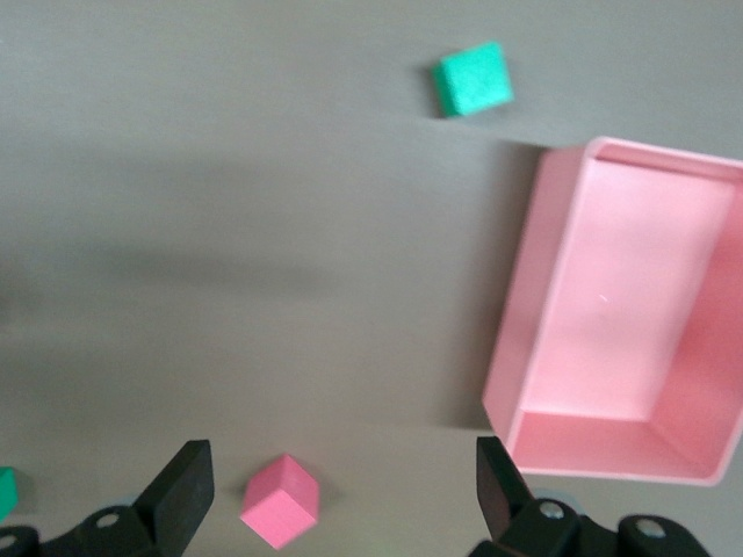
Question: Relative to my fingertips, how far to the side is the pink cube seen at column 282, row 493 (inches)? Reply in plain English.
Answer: The side offset from the fingertips to the pink cube seen at column 282, row 493 works out to 3.3 in to the left.

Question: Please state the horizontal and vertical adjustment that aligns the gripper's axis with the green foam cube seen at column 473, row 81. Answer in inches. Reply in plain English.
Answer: In the gripper's frame, pointing the fingers straight at the green foam cube seen at column 473, row 81 calls for a shift of 3.8 in to the right and 8.0 in up.

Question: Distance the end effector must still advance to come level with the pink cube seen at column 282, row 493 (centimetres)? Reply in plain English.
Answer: Looking down the gripper's axis, the fingertips are behind the pink cube seen at column 282, row 493 by 29.6 cm.

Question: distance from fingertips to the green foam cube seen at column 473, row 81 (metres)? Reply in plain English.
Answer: Measured at the fingertips, my distance to the green foam cube seen at column 473, row 81 is 0.329 m.

